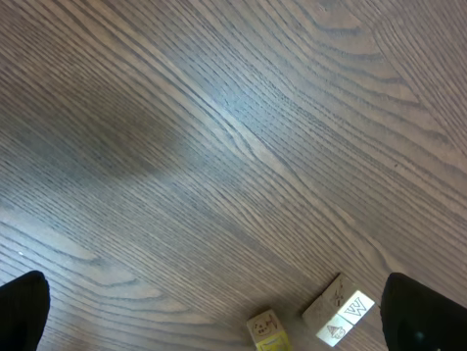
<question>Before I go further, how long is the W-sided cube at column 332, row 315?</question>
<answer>around 58mm</answer>
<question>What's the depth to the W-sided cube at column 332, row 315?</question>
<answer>around 302mm</answer>
